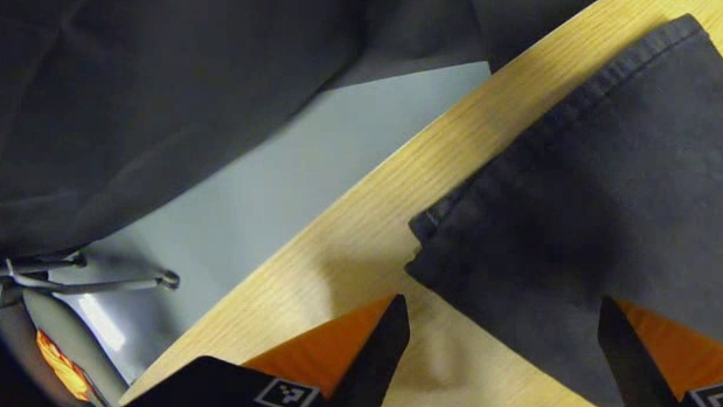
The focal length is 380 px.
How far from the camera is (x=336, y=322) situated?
0.14 metres

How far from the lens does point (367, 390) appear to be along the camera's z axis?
0.11 meters

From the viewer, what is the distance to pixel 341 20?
21.75 inches

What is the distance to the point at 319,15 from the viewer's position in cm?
51.9

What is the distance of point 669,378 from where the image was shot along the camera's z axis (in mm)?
66

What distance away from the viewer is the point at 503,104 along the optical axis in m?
0.16
